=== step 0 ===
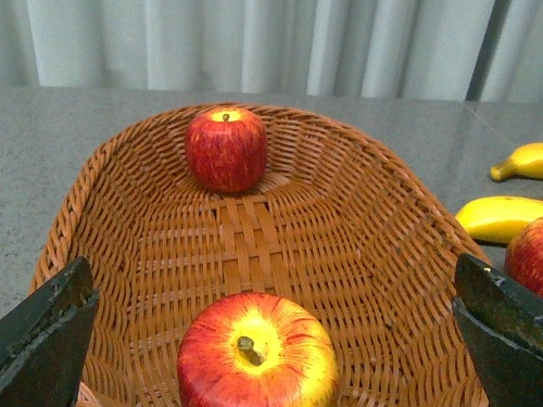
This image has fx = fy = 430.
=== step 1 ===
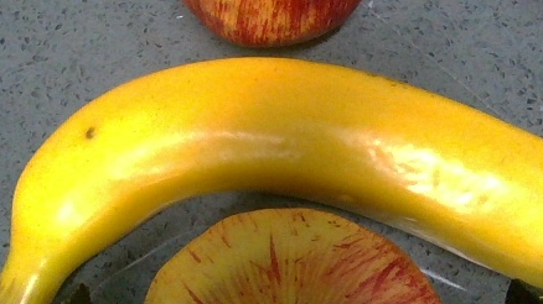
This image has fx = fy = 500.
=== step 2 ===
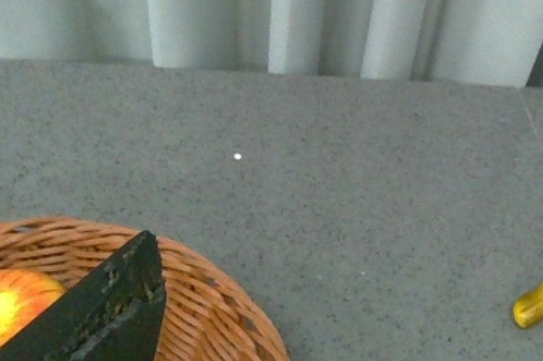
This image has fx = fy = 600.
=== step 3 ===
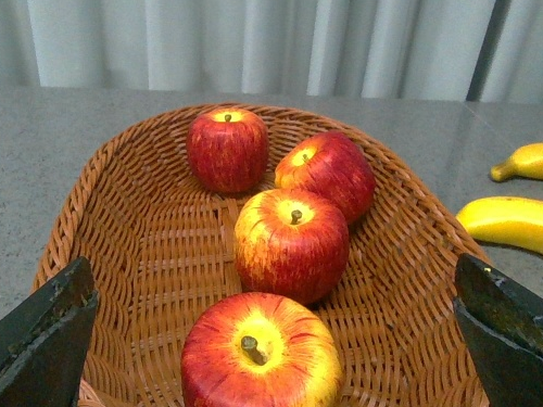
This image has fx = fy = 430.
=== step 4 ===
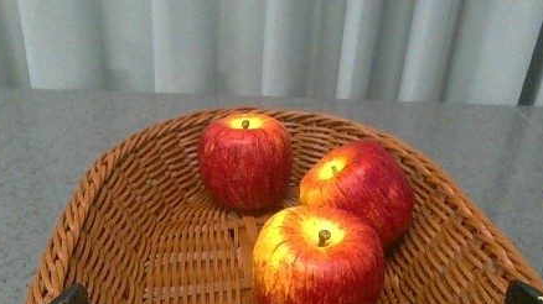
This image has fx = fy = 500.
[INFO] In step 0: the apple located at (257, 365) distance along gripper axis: 1.3 inches.
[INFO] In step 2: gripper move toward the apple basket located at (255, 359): Left 1.9 inches, down 6.1 inches and forward 3.7 inches.
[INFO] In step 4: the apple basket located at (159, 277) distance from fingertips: 9.0 inches.
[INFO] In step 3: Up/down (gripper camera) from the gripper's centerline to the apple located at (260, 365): Down.
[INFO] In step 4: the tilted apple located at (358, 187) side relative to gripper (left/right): Right.
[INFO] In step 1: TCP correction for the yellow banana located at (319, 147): Right 0.4 inches and up 0.5 inches.
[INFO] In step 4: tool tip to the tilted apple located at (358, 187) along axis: 6.9 inches.
